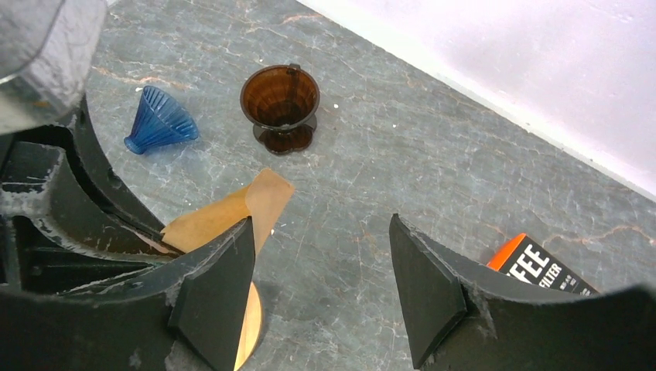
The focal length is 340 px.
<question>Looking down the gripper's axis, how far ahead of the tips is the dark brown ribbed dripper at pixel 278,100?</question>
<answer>Roughly 33.2 cm.</answer>
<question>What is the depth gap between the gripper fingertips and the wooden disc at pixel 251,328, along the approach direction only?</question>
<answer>Roughly 1.4 cm.</answer>
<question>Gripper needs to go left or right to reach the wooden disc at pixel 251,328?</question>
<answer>Left.</answer>
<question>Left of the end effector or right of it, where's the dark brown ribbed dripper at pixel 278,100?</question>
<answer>Left.</answer>
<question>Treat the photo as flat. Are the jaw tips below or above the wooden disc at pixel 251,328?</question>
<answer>Above.</answer>
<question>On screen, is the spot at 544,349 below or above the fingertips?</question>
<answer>Below.</answer>
